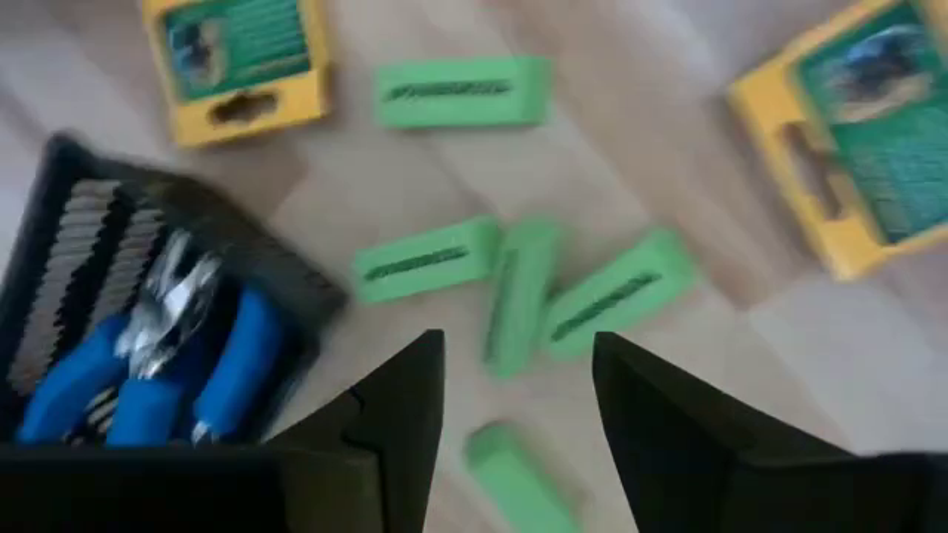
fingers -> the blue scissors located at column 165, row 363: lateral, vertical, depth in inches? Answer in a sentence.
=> The arm brings its fingertips to the blue scissors located at column 165, row 363 by translating the gripper 5.2in left, 1.8in down and 2.6in forward.
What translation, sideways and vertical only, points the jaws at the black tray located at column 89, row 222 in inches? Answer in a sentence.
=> In the wrist camera view, aligning the jaws with the black tray located at column 89, row 222 takes a move of 6.1in left and 0.3in up.
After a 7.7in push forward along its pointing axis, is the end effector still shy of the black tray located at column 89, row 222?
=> no
